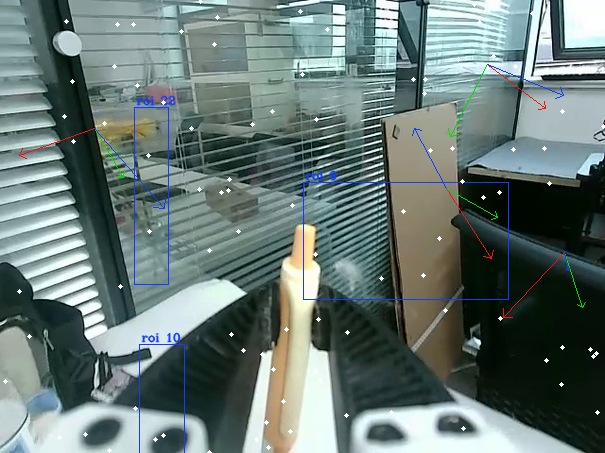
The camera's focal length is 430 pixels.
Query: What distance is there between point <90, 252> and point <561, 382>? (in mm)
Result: 731 mm
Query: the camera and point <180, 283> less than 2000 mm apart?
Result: Yes
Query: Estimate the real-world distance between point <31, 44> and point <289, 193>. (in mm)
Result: 565 mm
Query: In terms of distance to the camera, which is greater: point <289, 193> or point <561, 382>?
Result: Point <289, 193>
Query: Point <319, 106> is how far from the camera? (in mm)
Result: 1002 mm
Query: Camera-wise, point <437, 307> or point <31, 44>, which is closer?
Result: Point <31, 44>
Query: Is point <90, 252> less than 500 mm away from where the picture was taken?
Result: No
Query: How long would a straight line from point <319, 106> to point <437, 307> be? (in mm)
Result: 784 mm
